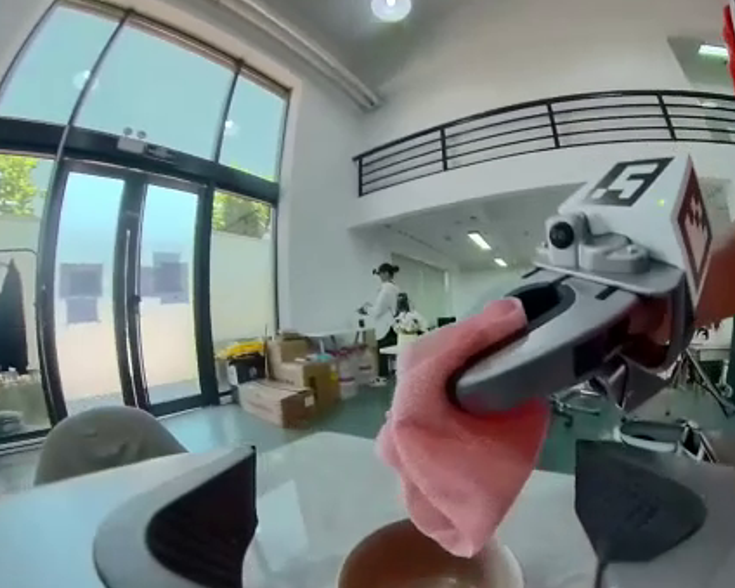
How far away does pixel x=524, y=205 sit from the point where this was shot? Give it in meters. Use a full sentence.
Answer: Measured from the camera, pixel x=524, y=205 is 3.52 m away.
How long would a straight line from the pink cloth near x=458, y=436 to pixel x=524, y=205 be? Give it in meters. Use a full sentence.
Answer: The real-world distance between the pink cloth near x=458, y=436 and pixel x=524, y=205 is approximately 4.40 m.
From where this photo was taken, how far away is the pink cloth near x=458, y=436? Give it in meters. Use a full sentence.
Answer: The distance between the lens and the pink cloth near x=458, y=436 is 0.11 m.
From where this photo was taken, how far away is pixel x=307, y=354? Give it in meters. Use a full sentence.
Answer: The range from the camera to pixel x=307, y=354 is 3.04 m.
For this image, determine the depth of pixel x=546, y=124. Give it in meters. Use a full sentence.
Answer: The estimated depth of pixel x=546, y=124 from the camera is 2.59 m.
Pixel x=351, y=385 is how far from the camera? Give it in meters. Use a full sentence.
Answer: The camera sees pixel x=351, y=385 at a depth of 3.05 m.
